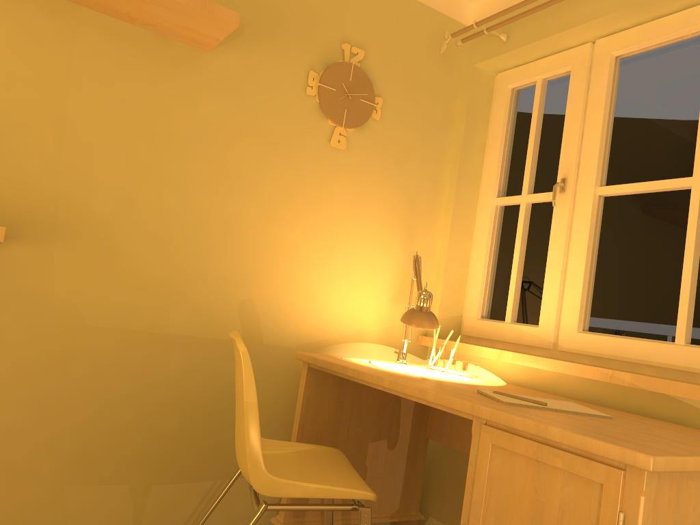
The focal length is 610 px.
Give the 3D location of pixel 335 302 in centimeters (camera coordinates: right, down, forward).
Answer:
(-6, 16, 248)

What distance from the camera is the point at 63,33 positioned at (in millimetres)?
1929

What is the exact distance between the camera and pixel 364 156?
8.34ft

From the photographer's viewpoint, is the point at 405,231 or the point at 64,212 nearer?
the point at 64,212

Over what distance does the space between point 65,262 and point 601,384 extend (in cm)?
177

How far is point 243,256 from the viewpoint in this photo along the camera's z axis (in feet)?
7.41

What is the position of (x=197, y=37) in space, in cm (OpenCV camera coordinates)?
(-52, -77, 206)

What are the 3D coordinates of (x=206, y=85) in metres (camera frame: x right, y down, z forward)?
(-0.51, -0.64, 2.18)

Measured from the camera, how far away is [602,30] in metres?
2.32

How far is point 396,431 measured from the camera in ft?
8.01

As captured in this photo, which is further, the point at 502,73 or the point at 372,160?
the point at 502,73

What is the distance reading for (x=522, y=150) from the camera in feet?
8.70

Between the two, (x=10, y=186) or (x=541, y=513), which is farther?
(x=10, y=186)

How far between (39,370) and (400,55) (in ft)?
6.13

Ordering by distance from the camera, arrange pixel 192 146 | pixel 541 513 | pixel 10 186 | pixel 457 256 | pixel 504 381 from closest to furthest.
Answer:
pixel 541 513 < pixel 10 186 < pixel 192 146 < pixel 504 381 < pixel 457 256

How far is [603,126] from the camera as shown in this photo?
229 cm

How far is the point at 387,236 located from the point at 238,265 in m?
0.69

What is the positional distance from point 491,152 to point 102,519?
2.14m

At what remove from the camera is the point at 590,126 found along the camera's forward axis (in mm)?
2339

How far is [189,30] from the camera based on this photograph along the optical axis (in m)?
2.02

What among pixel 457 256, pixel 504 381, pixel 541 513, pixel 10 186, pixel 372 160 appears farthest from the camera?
pixel 457 256

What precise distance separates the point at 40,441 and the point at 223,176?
1.06m

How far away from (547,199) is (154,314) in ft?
5.22
